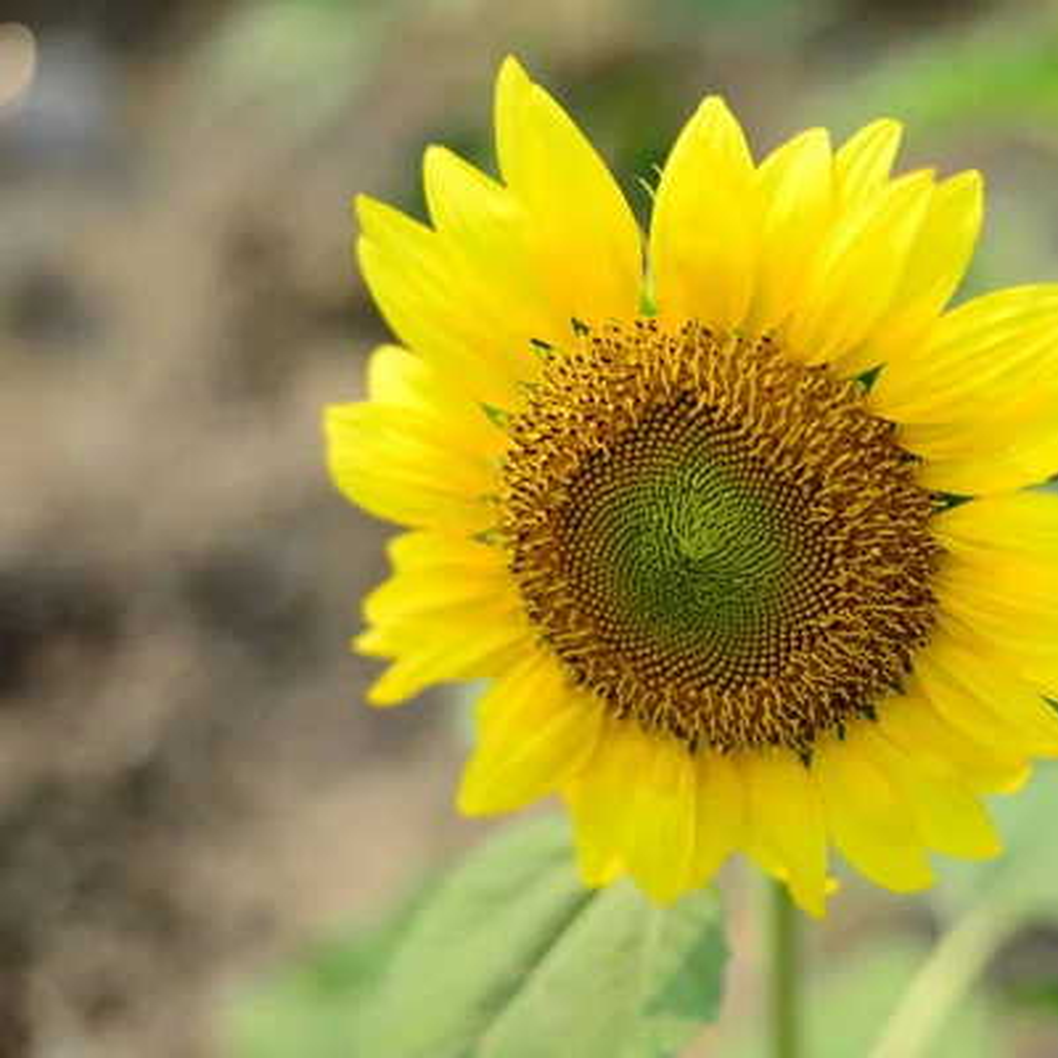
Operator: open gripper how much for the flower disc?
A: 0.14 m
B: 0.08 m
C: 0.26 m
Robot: B: 0.08 m
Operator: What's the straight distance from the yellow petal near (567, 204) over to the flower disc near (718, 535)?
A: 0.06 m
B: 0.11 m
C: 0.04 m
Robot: A: 0.06 m
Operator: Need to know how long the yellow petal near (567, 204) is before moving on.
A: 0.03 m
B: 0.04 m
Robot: B: 0.04 m
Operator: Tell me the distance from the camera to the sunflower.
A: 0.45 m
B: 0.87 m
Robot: A: 0.45 m
